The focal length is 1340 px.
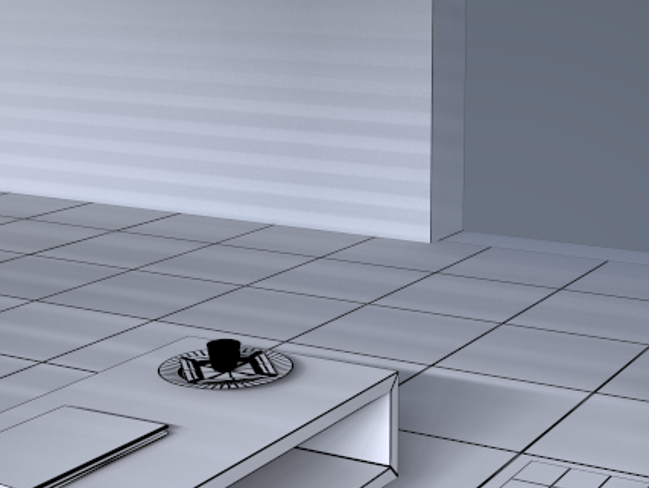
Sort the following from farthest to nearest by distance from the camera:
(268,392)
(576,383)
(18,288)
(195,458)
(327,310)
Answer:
(18,288) → (327,310) → (576,383) → (268,392) → (195,458)

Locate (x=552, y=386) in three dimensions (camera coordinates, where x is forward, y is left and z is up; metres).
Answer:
(4.43, -0.76, -0.48)

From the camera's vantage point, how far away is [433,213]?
259 inches

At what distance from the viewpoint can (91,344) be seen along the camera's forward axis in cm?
500

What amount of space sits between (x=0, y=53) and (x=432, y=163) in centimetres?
279

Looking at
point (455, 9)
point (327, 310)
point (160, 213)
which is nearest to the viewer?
point (327, 310)

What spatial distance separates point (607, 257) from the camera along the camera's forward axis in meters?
6.25

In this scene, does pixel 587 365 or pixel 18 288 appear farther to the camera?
pixel 18 288

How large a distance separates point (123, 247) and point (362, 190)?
1.19 metres

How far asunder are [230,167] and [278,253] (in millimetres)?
898

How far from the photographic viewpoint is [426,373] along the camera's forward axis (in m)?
4.60

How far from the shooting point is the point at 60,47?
7586 mm

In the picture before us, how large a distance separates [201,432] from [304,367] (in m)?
0.50

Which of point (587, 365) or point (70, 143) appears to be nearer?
point (587, 365)

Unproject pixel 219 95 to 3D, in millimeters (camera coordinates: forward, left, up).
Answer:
(7077, 543, 781)

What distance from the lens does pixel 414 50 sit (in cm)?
642

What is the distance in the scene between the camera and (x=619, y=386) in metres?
4.42

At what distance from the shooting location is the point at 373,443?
3.42m

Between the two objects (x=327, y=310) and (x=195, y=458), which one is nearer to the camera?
(x=195, y=458)

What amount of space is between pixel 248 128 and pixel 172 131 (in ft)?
1.62

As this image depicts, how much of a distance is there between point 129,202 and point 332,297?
2269mm

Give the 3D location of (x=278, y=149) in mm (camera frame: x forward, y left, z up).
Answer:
(6948, 230, 487)

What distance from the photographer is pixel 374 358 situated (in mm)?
4781
